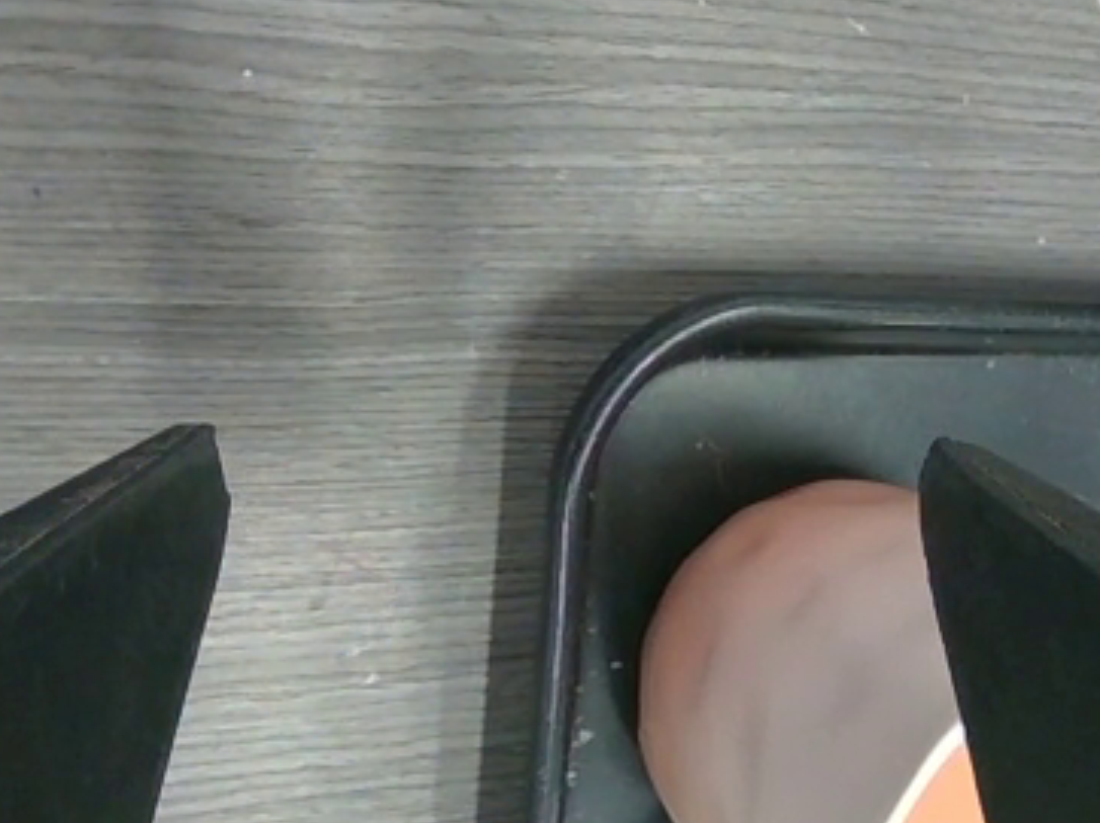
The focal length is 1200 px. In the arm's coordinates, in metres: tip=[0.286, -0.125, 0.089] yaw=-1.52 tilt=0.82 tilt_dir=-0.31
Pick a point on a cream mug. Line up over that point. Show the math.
Cream mug: pixel (800, 712)
Where the gripper would land: (427, 363)
Error right in the image ~ 0.044 m
Error up in the image ~ -0.047 m
Image right, in the arm's axes = (cos(yaw), sin(yaw)) = (cos(-1.52), sin(-1.52)) = (0.051, -0.999)
Image up, in the arm's axes = (-sin(yaw), cos(yaw)) = (0.999, 0.051)
Move = error right * image right + error up * image up = 0.044 * (0.051, -0.999) + (-0.047) * (0.999, 0.051) = (-0.045, -0.046) m
New position = tip + move = (0.286, -0.125) + (-0.045, -0.046) = (0.241, -0.171) m
Length of the move = sqrt((-0.045)**2 + (-0.046)**2) = 0.064 m
Lined up before the move (within 0.02 m)? 0.064 >= 0.02, so no
